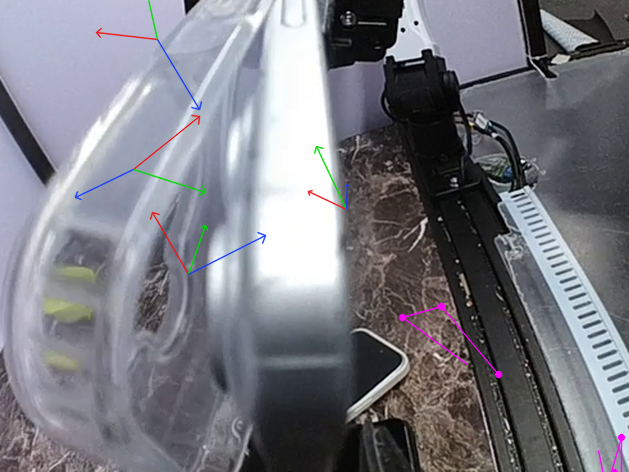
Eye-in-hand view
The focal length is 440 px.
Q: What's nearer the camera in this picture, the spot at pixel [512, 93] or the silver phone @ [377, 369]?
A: The silver phone @ [377, 369].
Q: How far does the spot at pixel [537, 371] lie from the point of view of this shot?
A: I'd estimate 30.7 cm.
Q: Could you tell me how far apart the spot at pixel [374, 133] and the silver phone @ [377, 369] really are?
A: I get 45.2 cm.
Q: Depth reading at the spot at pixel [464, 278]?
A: 41.8 cm.
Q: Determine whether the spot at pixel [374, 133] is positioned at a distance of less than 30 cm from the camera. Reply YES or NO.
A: NO.
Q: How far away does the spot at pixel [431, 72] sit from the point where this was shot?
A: Close to 47.4 cm.
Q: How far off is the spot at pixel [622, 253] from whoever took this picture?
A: Somewhere near 35.2 cm.
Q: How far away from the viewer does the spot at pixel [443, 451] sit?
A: 28.9 cm or so.
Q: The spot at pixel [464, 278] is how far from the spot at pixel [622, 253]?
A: Around 16.3 cm.
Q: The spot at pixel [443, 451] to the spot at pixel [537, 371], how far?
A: I'd say 9.8 cm.
